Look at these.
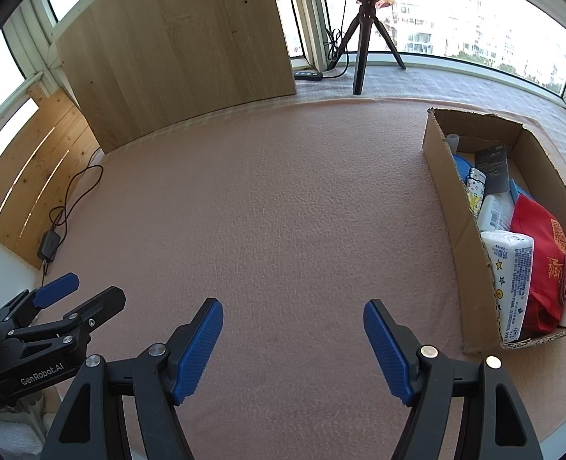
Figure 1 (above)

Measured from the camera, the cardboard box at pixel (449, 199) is 0.191m away.
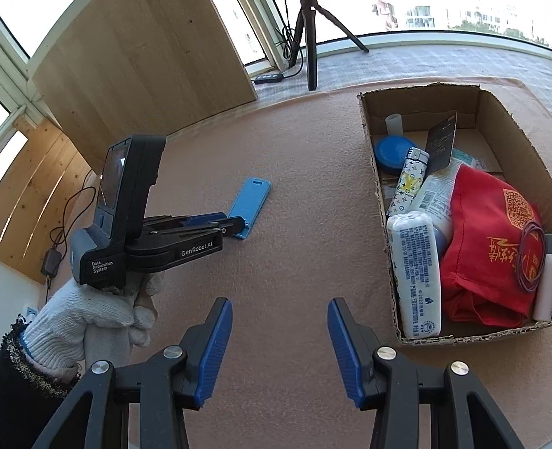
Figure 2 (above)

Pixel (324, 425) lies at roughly 0.153m from the camera.
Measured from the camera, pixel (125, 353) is 0.179m away.
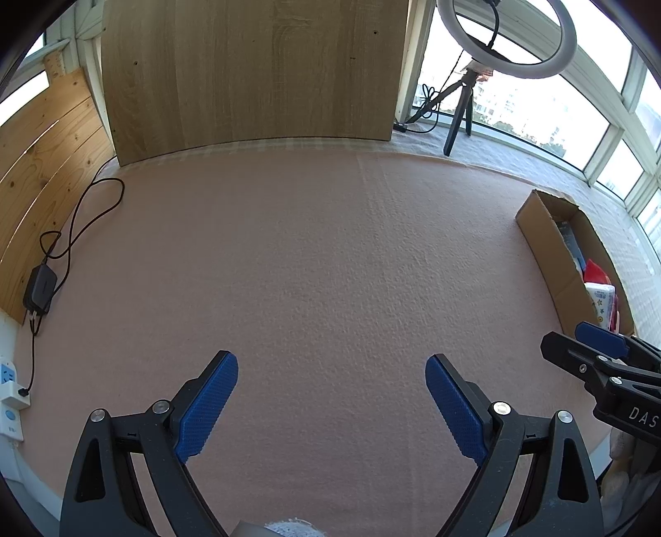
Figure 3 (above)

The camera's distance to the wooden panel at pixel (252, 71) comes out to 0.284m.
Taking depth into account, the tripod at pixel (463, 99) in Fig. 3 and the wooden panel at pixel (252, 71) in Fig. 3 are 0.381m apart.
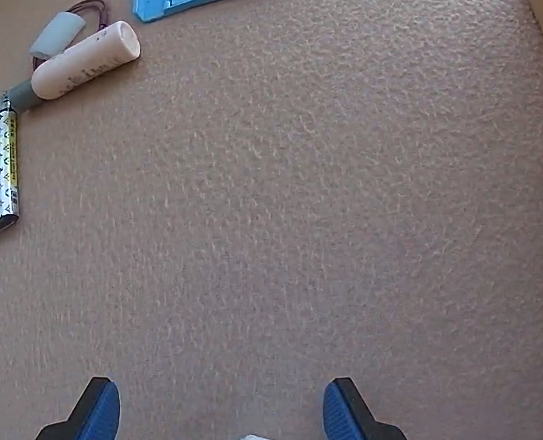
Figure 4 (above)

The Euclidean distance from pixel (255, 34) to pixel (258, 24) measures 0.006m.
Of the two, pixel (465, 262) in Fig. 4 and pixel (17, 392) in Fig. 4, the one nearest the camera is pixel (465, 262) in Fig. 4.
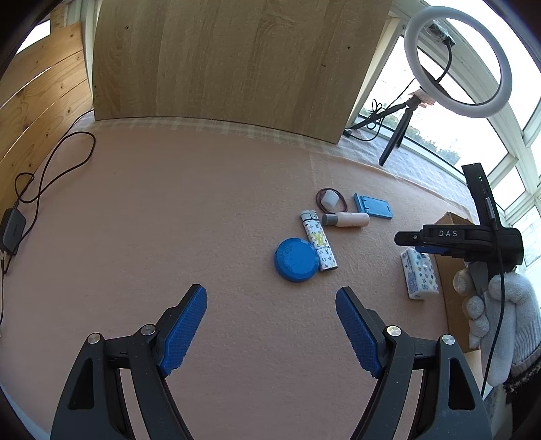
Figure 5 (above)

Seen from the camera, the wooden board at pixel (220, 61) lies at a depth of 0.261m.
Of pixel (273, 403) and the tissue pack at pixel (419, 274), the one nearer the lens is pixel (273, 403).
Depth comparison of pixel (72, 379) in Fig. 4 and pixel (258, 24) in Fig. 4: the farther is pixel (258, 24) in Fig. 4.
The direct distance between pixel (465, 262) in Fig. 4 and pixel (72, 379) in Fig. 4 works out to 0.149m.
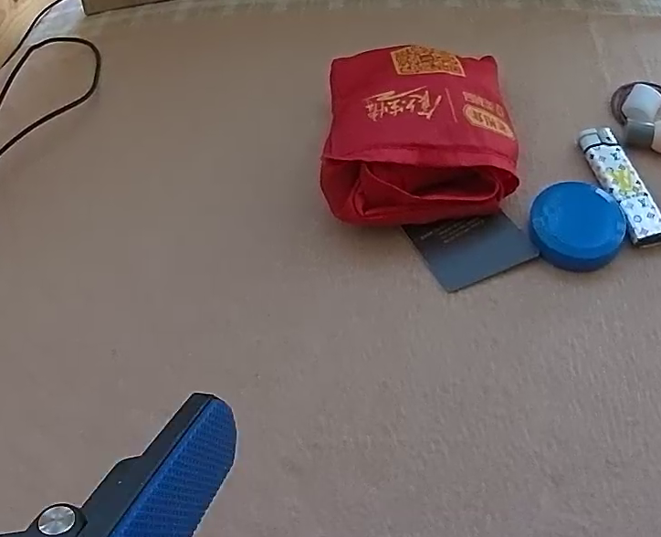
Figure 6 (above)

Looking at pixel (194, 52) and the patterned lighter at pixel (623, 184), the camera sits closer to the patterned lighter at pixel (623, 184).
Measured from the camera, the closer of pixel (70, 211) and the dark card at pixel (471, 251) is the dark card at pixel (471, 251).
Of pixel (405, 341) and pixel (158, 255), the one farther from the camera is pixel (158, 255).
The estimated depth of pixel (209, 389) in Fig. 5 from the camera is 0.144m.
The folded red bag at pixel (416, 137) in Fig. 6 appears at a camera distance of 0.264m.
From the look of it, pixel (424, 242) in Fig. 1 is 0.204m from the camera.
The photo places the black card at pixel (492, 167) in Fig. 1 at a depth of 0.194m.
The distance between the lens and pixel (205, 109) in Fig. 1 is 0.436m.
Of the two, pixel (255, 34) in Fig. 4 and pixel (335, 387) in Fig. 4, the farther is pixel (255, 34) in Fig. 4.
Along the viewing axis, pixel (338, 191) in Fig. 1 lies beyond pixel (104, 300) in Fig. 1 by 0.133m.
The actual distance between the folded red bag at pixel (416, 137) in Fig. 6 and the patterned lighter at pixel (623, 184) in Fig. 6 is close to 0.115m.
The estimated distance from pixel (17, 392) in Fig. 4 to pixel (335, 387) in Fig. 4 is 0.137m.
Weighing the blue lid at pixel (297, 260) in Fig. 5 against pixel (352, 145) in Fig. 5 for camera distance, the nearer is the blue lid at pixel (297, 260) in Fig. 5.
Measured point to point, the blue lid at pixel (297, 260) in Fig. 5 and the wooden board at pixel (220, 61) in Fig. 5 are 0.343m apart.
